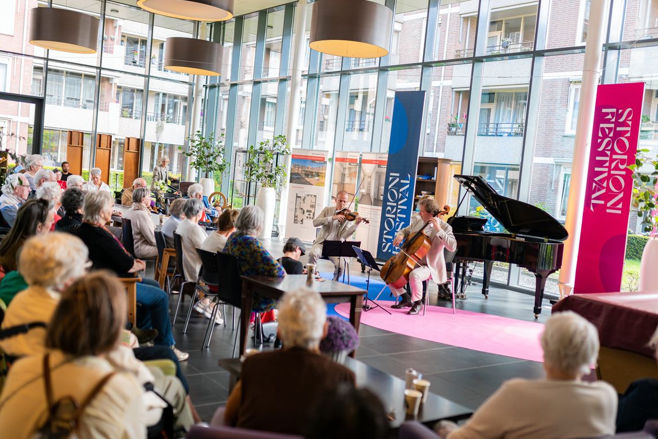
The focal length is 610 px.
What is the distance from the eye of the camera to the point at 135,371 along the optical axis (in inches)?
86.7

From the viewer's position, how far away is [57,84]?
50.4 ft

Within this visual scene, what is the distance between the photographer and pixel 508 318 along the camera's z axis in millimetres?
7344

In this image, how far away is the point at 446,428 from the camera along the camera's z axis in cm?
250

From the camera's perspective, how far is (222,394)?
4.04m

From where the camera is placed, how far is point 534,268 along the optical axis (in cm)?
704

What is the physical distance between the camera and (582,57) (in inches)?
348

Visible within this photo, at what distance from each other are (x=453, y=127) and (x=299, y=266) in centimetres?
536

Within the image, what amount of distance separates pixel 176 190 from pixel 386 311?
8.06m

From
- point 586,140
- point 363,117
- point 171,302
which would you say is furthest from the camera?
point 363,117

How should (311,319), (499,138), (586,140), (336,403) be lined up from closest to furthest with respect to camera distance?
(336,403) < (311,319) < (586,140) < (499,138)

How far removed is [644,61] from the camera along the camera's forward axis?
813 centimetres

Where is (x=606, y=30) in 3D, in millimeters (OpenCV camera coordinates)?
(3801, -2591, 8394)

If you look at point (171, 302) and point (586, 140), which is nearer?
point (171, 302)

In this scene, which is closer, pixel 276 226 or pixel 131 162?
pixel 276 226

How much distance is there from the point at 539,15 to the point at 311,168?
17.0 feet

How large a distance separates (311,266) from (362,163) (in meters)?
6.67

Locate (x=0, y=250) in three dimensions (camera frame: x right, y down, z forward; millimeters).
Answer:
(-1885, 177, 3533)

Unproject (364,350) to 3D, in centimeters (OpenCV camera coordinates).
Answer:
(32, 116, 544)

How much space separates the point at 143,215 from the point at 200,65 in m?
4.26

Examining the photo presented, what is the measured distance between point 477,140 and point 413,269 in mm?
3842

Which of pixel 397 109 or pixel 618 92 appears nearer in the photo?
pixel 618 92

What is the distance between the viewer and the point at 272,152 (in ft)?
43.0
